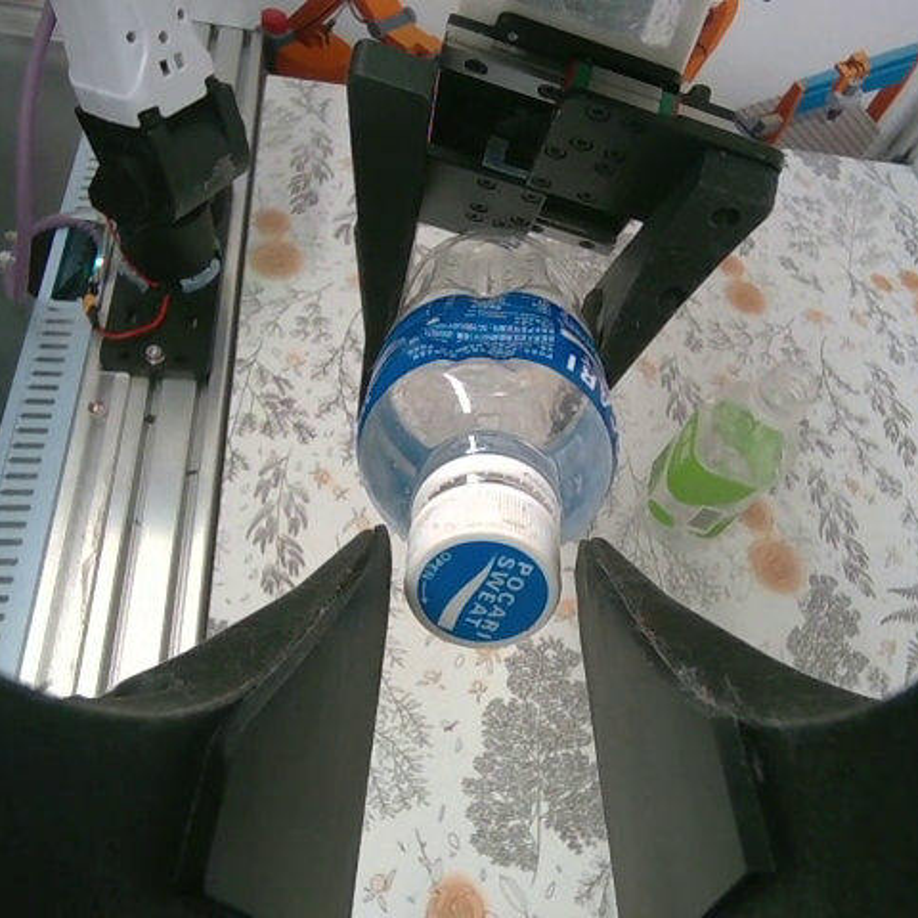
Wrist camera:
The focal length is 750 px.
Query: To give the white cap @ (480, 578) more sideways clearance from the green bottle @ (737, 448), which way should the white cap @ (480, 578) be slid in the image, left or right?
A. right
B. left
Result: B
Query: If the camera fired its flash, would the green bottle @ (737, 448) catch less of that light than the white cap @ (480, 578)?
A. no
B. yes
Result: B
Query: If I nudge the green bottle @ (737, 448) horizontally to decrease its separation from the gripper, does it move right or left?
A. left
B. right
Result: A
